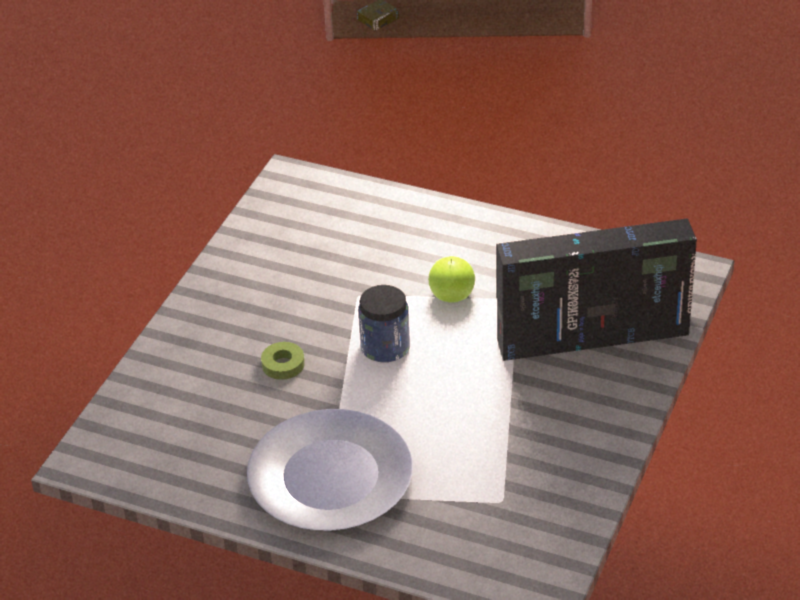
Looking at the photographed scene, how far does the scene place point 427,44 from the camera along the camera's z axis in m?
5.149

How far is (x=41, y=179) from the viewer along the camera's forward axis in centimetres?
478.3

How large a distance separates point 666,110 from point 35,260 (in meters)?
1.589

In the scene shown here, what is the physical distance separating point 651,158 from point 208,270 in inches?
65.46

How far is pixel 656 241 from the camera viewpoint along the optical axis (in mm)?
3104

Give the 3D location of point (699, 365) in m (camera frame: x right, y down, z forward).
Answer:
(0.640, 0.140, 4.213)

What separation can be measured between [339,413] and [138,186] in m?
1.777

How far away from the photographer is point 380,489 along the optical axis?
3.002 meters

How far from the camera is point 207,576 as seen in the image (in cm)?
382.7

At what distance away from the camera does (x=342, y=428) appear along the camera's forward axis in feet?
10.168

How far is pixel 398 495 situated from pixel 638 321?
52.0 centimetres

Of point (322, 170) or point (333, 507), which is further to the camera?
point (322, 170)

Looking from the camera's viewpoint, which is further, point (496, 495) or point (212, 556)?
point (212, 556)

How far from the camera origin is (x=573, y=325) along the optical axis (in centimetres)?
318.5

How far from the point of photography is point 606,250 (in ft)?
10.144

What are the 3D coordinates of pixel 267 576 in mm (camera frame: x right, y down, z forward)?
(-257, 536, 3821)

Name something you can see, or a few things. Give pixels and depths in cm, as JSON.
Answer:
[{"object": "jar", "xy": [384, 323], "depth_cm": 316.0}]

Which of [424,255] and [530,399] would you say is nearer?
[530,399]
